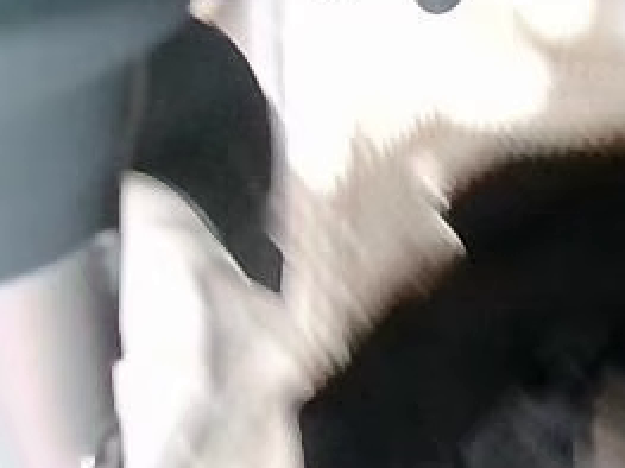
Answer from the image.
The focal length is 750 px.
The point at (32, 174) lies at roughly 7.2 cm from the camera.
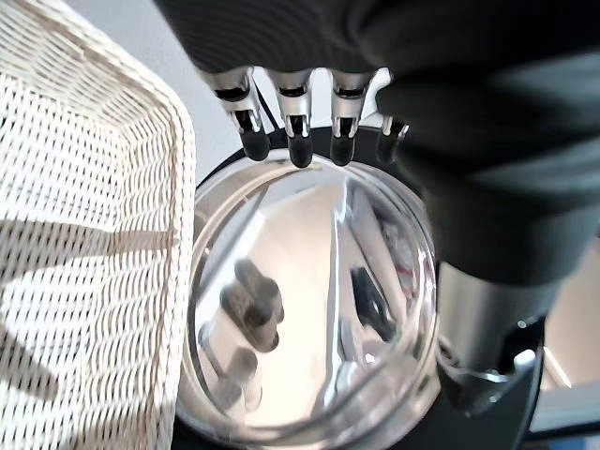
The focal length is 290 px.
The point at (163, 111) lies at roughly 30.0 cm from the camera.
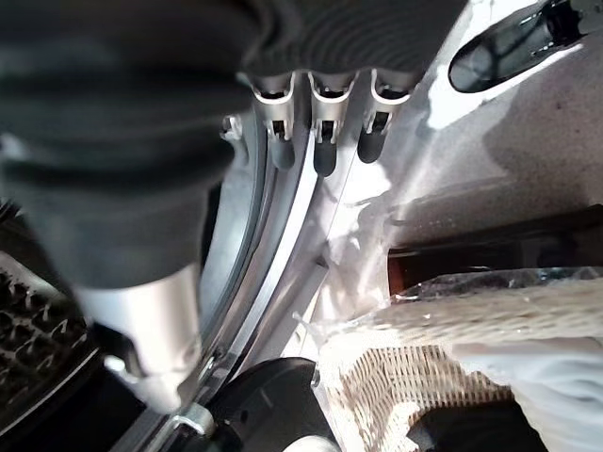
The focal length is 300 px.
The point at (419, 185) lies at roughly 58.8 cm from the camera.
